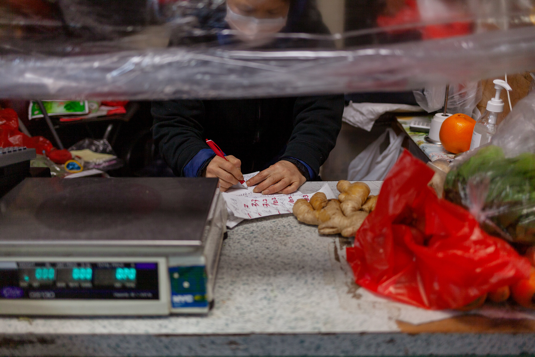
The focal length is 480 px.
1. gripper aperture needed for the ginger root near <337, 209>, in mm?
92mm
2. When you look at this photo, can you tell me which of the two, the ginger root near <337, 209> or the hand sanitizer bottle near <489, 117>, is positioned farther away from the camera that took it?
The hand sanitizer bottle
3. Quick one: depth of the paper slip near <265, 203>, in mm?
903mm
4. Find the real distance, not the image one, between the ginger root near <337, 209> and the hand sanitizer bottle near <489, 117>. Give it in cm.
48.3cm
